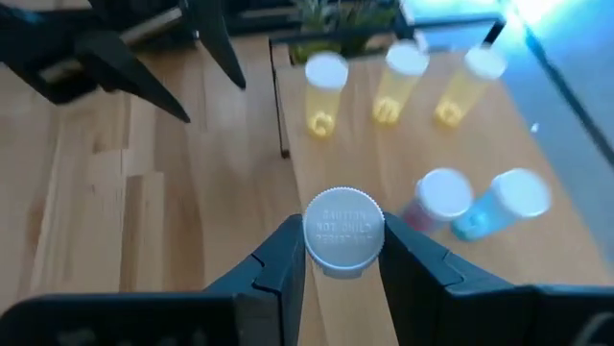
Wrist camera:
**Question:** For the shortest reach from an image edge to the yellow bottle at 406,59, should the arm enter from the left or right edge?
**Answer:** right

**Question:** In a horizontally flipped print of this photo, which half, left or right, should you tell a friend to check for the yellow bottle at 406,59?
**Answer:** left

**Question:** If a robot cleared objects in order of distance from the camera, farthest first, would the white cap at 343,216 be cleared before the yellow bottle at 406,59?
**Answer:** no

**Question:** Suppose both were swapped for identical balls at the same spots. Which ball would appear larger, the white cap at 343,216 or the yellow bottle at 406,59?
**Answer:** the white cap

